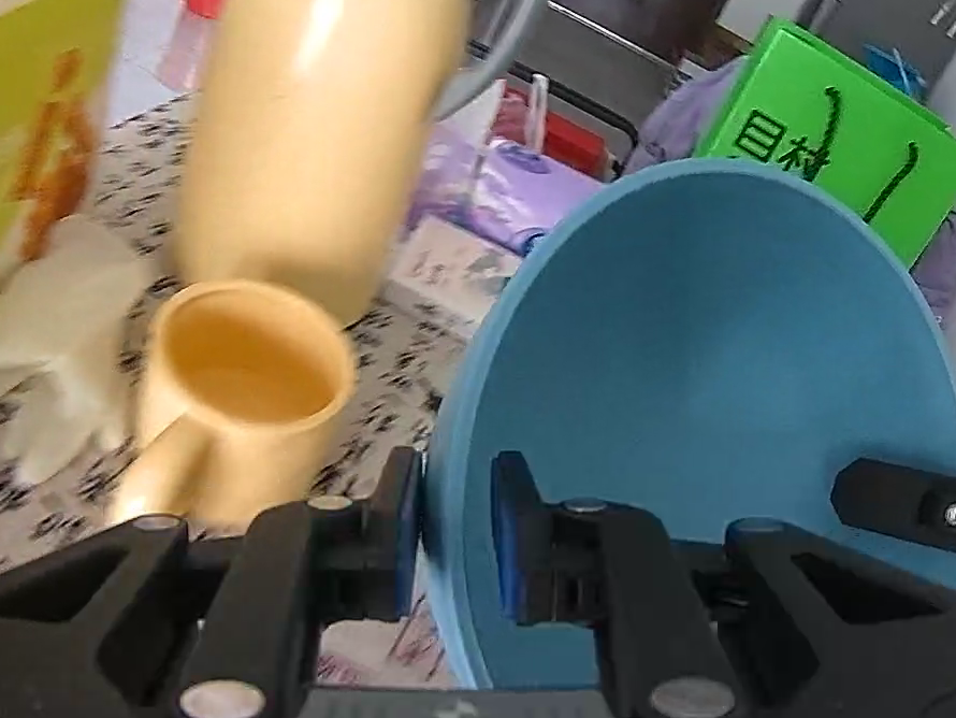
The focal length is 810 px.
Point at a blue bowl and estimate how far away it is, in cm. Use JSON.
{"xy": [711, 338], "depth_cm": 19.7}
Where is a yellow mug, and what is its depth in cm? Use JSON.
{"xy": [251, 372], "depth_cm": 40.0}
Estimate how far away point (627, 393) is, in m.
0.193
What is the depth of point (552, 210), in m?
0.629
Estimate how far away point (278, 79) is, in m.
0.396
